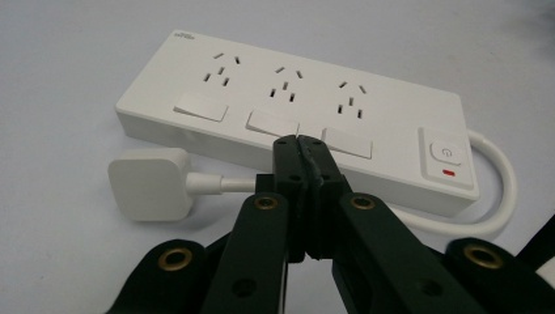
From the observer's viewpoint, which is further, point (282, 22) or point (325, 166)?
point (282, 22)

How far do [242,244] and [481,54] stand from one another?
31.2 cm

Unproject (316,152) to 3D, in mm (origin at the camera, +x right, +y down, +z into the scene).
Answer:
(14, -1, 100)

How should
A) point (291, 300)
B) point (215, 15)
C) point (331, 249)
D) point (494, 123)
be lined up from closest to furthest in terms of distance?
point (331, 249) < point (291, 300) < point (494, 123) < point (215, 15)

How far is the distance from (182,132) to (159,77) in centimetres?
4.4

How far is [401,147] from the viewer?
0.165m

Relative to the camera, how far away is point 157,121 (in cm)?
16.1

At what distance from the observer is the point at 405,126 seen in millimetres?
174

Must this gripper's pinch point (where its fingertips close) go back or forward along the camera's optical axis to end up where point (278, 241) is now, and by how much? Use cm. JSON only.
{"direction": "back", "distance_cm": 5.0}

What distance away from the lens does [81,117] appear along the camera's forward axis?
7.29 inches

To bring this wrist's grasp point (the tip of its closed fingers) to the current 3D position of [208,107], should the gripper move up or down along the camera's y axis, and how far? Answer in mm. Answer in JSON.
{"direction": "up", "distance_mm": 35}

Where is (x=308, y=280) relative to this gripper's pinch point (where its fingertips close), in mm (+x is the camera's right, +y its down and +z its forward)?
(5, 56, 29)

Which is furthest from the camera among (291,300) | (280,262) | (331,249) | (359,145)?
(359,145)

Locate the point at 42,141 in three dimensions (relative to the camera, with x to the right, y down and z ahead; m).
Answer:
(-0.143, -0.009, 0.172)

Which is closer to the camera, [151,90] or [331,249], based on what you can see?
[331,249]

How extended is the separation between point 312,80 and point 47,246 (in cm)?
17.5

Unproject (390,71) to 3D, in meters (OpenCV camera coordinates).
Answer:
(0.098, -0.073, 0.240)

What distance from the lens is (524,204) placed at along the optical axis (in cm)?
17.9

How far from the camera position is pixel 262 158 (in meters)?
0.165

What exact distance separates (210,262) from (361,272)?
3.7 centimetres

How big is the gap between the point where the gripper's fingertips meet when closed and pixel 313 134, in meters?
0.056

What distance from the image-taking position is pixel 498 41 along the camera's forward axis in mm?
284

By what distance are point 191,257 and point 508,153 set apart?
234 mm

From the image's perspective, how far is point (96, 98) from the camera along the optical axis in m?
0.195

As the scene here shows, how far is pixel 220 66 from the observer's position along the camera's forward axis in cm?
18.9

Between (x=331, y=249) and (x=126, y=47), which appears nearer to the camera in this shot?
(x=331, y=249)

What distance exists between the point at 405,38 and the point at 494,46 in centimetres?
9.3
